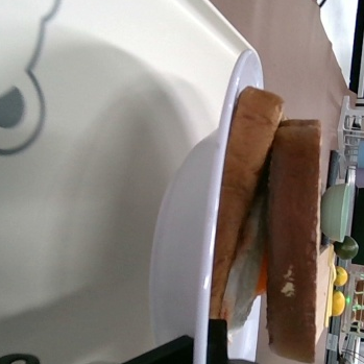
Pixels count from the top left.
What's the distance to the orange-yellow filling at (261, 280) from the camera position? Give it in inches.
6.6
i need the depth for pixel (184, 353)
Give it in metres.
0.129
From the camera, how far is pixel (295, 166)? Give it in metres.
0.151
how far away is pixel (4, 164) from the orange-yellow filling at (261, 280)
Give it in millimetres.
111
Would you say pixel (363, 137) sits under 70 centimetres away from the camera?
No.
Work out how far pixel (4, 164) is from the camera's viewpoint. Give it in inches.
6.2
